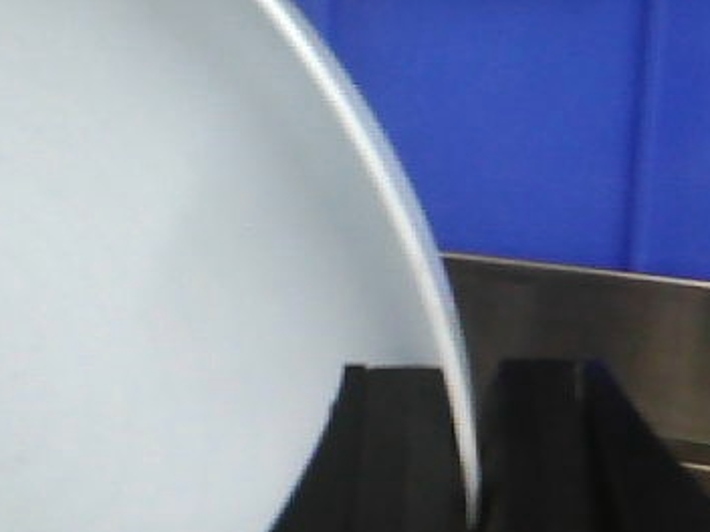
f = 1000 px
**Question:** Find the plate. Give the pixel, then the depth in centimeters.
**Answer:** column 63, row 212, 14.8 centimeters

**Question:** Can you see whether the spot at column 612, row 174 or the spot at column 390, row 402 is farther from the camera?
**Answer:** The spot at column 612, row 174

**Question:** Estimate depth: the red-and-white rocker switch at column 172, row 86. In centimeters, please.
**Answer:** I don't see any red-and-white rocker switch in this image.

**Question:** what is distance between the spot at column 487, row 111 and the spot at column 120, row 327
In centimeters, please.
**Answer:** 24.6 centimeters

